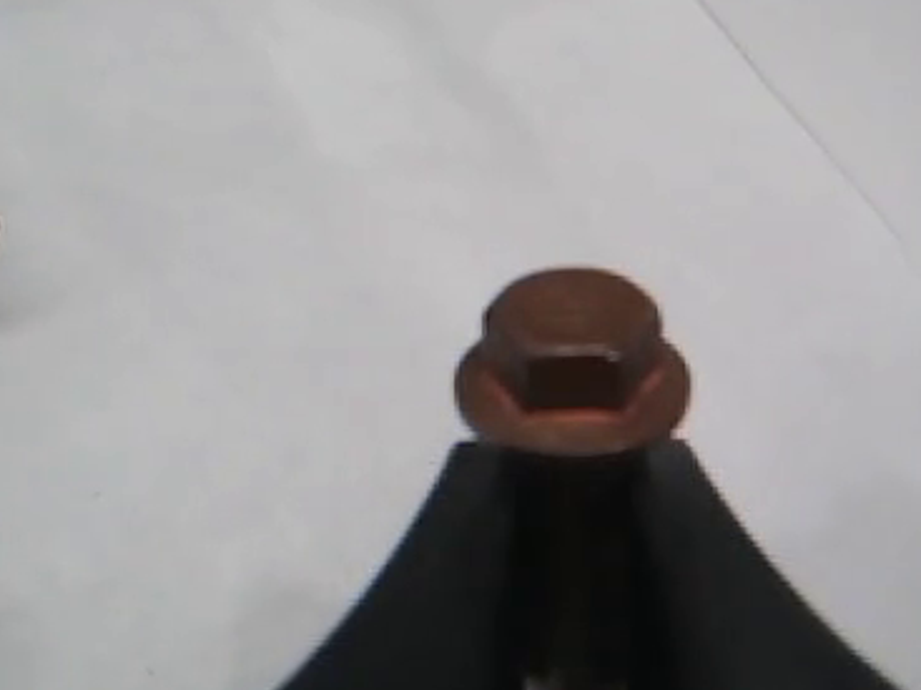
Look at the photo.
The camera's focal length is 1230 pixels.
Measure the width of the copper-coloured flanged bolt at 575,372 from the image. roughly 0.8 inches
